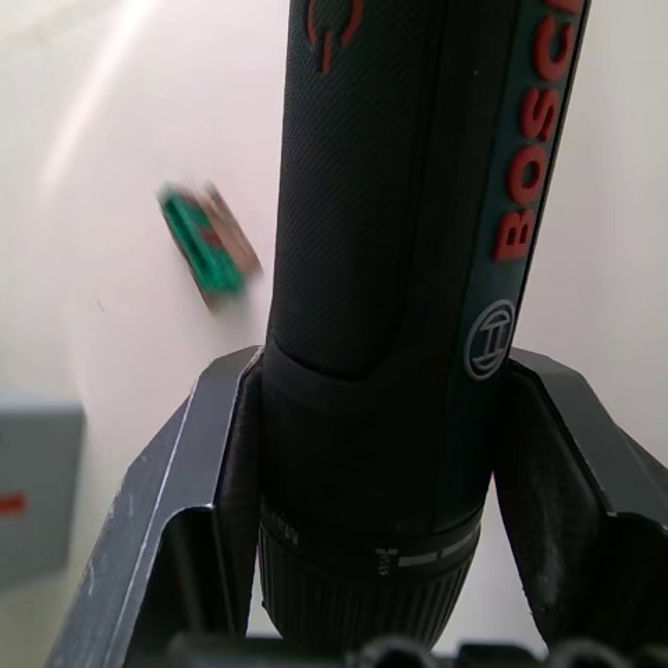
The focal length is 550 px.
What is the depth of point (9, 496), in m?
0.215
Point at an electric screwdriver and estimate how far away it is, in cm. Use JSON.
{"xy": [425, 105], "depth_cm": 5.6}
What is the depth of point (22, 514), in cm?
22.2
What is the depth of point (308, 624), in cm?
8.4
